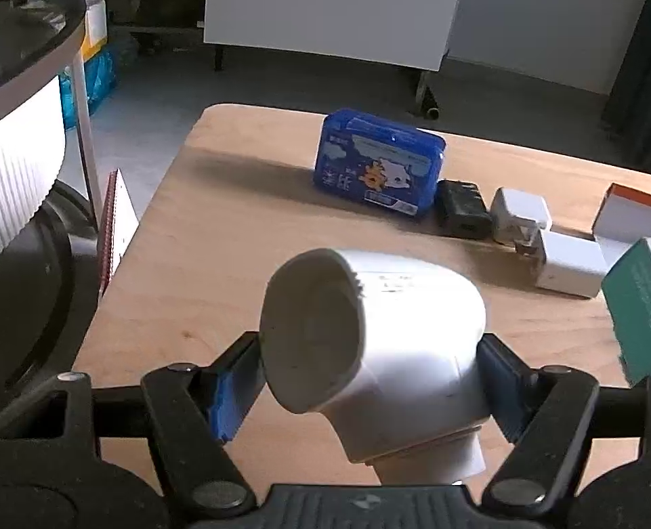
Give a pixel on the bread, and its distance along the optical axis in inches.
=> This photo doesn't show any bread.
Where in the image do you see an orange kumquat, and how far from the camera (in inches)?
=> There isn't an orange kumquat in this view.
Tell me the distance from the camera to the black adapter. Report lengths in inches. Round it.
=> Approximately 12 inches.
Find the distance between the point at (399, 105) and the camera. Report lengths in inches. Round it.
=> Maybe 50 inches.
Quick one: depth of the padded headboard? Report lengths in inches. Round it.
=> I can't see the padded headboard here.
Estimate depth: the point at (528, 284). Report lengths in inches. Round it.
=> Estimated at 12 inches.
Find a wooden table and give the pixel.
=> (211, 281)
